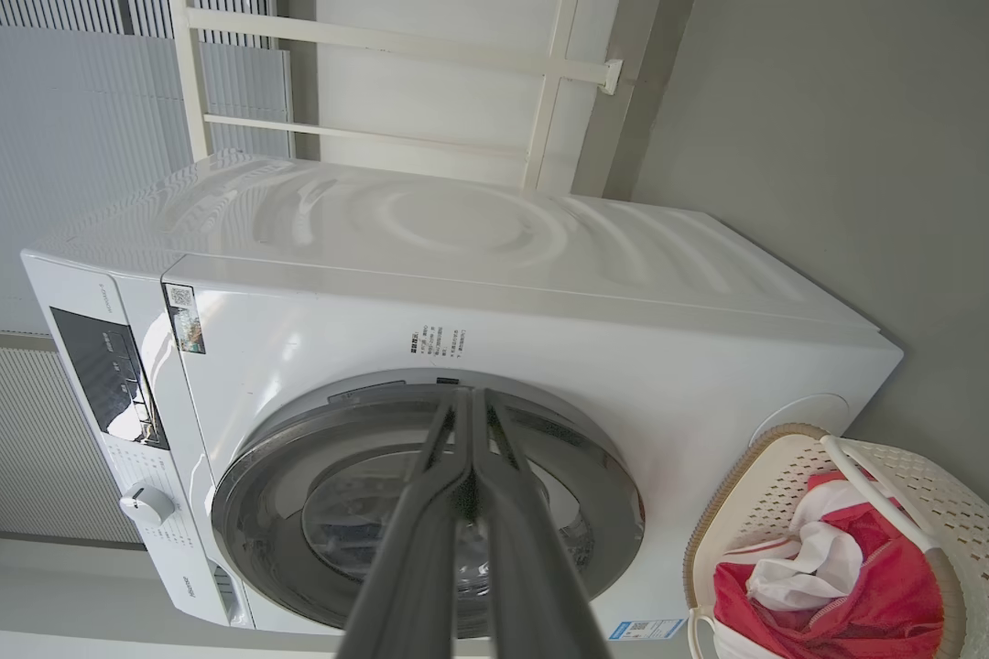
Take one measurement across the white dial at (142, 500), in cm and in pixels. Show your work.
Actual size ~ 5.7 cm
Edge pixels: (130, 488), (163, 521)
Size in the image = sqrt((163 - 130)**2 + (521 - 488)**2) = 47 px
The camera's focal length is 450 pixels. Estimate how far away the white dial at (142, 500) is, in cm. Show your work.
Distance = focal length * actual size / size in the image = 450 * 5.7 / 47 = 54.6 cm
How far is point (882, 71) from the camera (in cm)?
46.3
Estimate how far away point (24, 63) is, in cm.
105.2
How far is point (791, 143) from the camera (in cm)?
59.7
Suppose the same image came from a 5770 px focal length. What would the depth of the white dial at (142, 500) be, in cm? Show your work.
Distance = focal length * actual size / size in the image = 5770 * 5.7 / 47 = 699.8 cm
